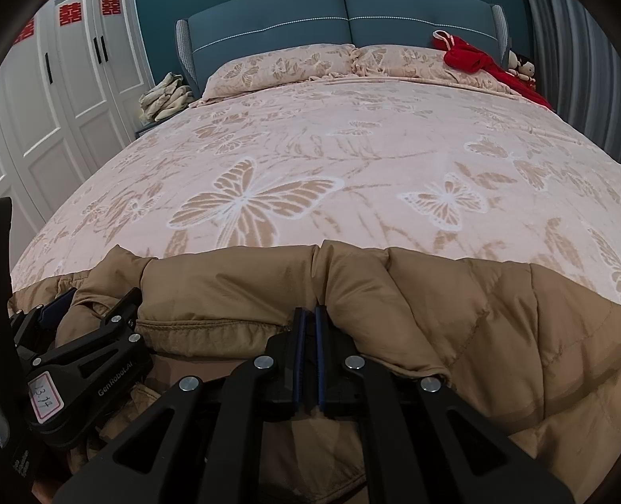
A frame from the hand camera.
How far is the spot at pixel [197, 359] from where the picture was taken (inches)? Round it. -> Roughly 4 inches from the viewpoint.
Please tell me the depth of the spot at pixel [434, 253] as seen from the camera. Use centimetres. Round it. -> About 13 centimetres.
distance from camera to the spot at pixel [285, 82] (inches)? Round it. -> That's 31 inches.
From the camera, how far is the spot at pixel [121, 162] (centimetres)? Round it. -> It's about 46 centimetres away.
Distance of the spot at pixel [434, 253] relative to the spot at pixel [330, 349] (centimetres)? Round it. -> Around 9 centimetres.
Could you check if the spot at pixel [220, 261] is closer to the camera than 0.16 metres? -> yes
